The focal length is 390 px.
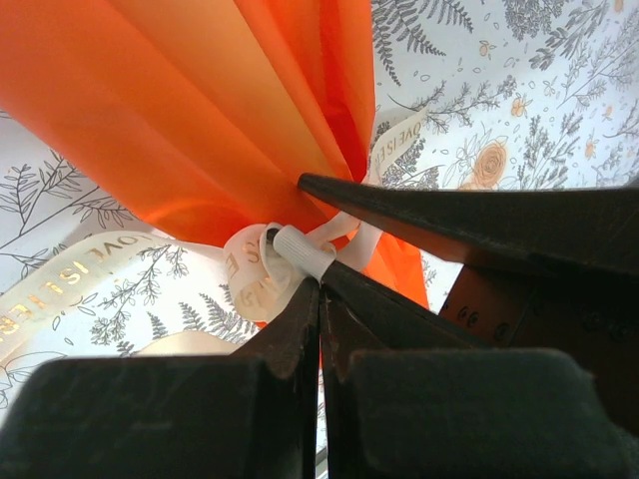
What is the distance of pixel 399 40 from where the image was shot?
246 millimetres

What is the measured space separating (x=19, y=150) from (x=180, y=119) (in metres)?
0.09

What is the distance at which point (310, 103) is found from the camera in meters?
0.17

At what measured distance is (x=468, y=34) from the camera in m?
0.27

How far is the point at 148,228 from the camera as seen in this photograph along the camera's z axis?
0.679 feet

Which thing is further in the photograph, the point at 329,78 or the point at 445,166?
the point at 445,166

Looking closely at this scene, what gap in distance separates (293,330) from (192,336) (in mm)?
169

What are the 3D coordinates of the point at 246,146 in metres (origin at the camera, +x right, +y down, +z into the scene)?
(-0.027, -0.037, 0.153)

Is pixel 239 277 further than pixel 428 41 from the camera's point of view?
No

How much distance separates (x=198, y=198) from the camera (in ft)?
0.52

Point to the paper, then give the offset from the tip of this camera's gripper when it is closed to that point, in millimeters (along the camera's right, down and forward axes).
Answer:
[201, 111], offset (-42, -65, -9)

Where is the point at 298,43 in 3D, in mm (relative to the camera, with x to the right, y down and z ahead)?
(-8, -92, 182)

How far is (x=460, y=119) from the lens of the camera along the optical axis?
0.29 m

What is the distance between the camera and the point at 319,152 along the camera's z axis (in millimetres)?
176

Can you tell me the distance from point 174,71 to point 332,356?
10.9 centimetres

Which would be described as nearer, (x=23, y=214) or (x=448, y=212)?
(x=448, y=212)

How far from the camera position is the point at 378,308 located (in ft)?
0.38

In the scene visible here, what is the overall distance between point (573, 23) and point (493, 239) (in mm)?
334

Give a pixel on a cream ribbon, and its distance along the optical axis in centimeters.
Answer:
(248, 272), 14.8 centimeters
